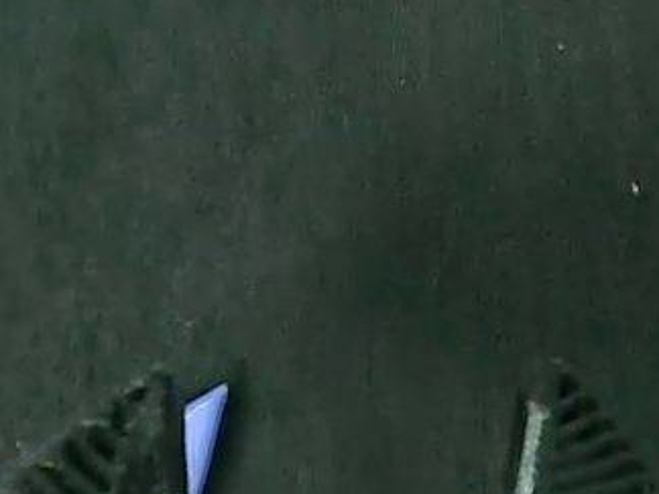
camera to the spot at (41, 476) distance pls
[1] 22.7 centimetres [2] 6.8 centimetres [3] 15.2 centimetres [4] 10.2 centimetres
4
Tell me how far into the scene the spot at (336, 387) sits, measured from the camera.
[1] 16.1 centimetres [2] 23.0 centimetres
1
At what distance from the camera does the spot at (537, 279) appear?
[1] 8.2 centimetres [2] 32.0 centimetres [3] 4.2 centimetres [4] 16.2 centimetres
4
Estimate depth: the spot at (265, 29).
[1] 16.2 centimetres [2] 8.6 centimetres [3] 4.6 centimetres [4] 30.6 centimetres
1
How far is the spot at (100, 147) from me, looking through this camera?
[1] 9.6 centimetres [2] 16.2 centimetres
2
